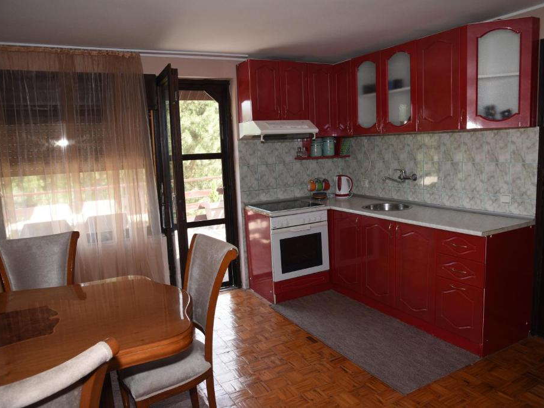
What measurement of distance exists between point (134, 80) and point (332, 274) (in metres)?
2.62

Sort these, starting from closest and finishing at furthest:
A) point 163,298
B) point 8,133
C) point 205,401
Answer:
point 163,298
point 205,401
point 8,133

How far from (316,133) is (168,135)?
1590 mm

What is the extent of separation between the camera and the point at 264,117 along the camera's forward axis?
401 cm

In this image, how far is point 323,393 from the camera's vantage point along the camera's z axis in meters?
2.55

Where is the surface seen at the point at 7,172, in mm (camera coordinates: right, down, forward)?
(-2075, -248, 3297)

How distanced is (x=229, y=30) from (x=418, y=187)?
222 centimetres

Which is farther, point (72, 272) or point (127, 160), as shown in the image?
point (127, 160)

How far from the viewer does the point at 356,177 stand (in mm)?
4692

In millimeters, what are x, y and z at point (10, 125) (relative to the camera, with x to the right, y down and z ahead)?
(-2050, -613, 3295)

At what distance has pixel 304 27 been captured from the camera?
3.16 meters

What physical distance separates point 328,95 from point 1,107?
293cm

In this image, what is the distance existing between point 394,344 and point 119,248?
2435 millimetres

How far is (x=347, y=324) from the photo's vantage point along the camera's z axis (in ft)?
11.4

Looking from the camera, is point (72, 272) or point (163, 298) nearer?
point (163, 298)

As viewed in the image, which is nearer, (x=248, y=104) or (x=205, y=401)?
(x=205, y=401)

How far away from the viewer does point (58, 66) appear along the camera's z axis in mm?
3408

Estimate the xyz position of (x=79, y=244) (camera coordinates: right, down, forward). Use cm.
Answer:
(-164, 34, 357)

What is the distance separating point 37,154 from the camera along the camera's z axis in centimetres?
339

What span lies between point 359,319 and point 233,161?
202 cm

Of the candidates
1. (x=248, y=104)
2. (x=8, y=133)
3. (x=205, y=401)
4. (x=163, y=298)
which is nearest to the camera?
(x=163, y=298)

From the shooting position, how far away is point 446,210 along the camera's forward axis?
3542 millimetres

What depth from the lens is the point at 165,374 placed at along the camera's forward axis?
1.93 metres
